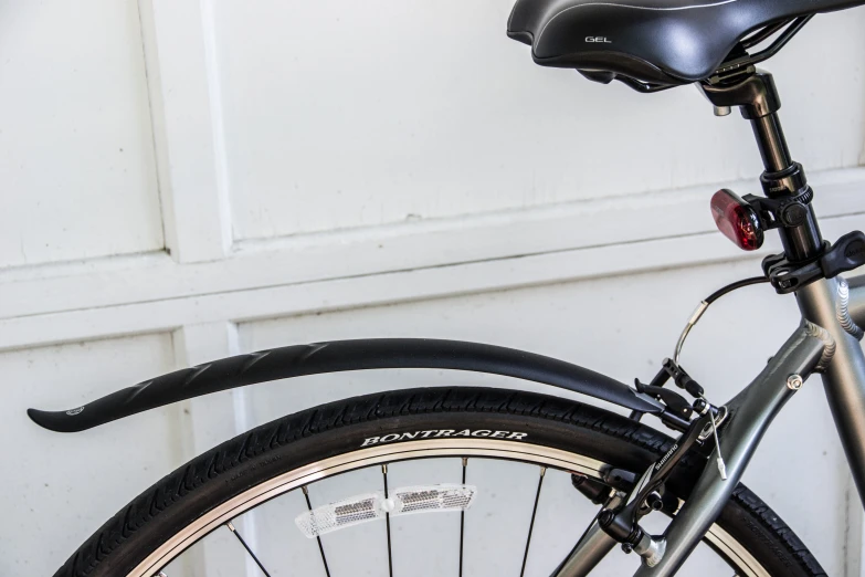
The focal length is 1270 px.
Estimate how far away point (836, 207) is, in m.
1.161
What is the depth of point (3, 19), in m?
1.031
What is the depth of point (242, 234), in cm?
110.2
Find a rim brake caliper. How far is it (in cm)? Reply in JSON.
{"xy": [653, 491], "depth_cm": 88.2}
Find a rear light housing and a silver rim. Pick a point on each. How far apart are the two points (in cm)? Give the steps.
Rear light housing: at (737, 220), depth: about 85.7 cm
Silver rim: at (392, 457), depth: about 90.5 cm
Offset across the image: about 28.8 cm
Depth offset = 90.5 - 85.7 = 4.8 cm
Straight-line distance = sqrt(offset across the image^2 + depth offset^2) = sqrt(28.8^2 + 4.8^2) = 29.2 cm
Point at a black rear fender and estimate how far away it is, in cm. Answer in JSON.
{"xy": [341, 360], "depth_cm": 89.3}
